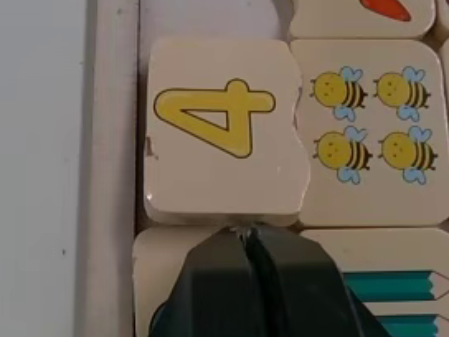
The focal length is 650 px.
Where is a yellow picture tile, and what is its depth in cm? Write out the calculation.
Pixel: (373, 129)
Edges: (298, 135), (448, 128)
Size in the image = √((448 − 298)² + (135 − 128)²) = 150 px
True size ≈ 2.7 cm
Depth = focal length × true size / size in the image = 650 × 2.7 / 150 = 11.7 cm
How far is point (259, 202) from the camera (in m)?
0.110
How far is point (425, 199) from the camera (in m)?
0.111
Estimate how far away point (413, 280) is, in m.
0.107
